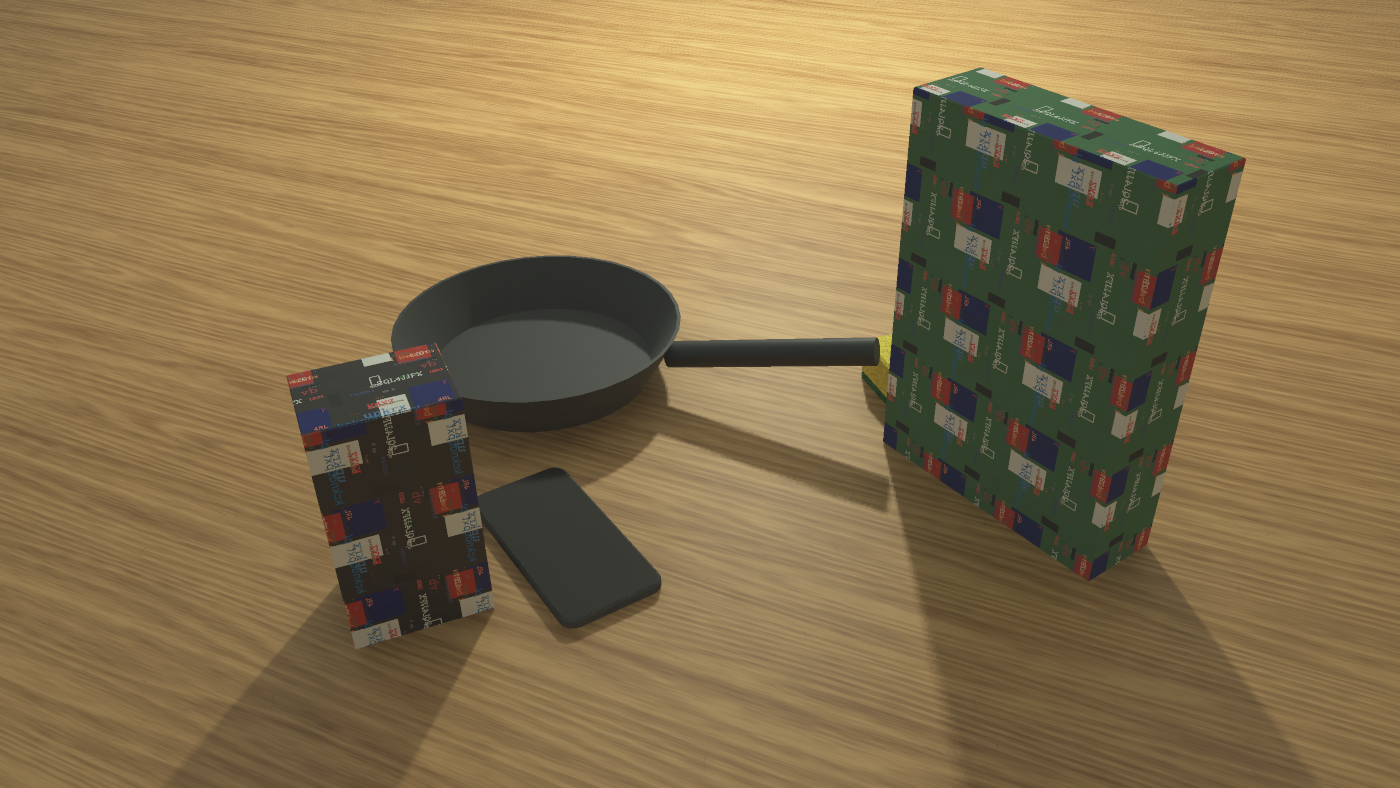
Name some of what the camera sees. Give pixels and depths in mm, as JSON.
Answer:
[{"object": "pan", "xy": [576, 340], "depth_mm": 1036}]

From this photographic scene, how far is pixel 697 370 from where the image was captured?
1.000 m

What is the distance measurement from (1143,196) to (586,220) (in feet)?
2.333

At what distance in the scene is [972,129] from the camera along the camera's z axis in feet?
2.375

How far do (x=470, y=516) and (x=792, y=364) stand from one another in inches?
12.02

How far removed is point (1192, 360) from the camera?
2.368 ft

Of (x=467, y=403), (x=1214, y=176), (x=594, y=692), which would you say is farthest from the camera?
(x=467, y=403)

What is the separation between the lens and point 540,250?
46.89 inches

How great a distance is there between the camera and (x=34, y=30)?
1.851 metres

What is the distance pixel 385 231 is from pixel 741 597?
2.158 feet

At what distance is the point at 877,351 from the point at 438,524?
0.365m

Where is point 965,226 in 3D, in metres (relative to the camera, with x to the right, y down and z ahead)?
(0.171, -0.108, 0.757)

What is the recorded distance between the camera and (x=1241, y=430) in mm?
915

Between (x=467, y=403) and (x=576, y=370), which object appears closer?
(x=467, y=403)

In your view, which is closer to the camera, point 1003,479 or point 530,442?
point 1003,479

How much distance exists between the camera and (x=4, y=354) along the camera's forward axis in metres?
1.041

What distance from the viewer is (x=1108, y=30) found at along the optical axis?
1.757 metres

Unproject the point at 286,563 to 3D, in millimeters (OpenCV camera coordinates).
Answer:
(-283, 116, 807)
